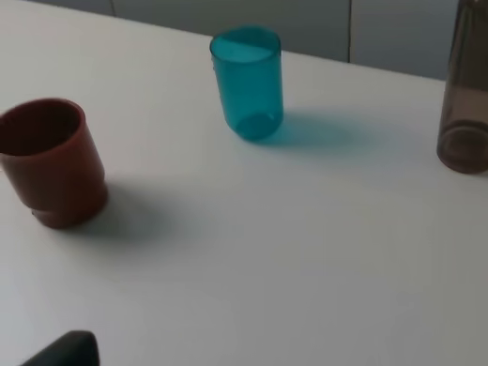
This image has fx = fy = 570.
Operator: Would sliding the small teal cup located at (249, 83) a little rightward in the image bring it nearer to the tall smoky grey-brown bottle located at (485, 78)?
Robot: yes
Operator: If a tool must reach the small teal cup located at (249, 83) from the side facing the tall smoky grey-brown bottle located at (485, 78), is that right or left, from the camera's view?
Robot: right
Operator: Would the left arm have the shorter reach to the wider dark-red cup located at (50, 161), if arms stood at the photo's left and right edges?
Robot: yes
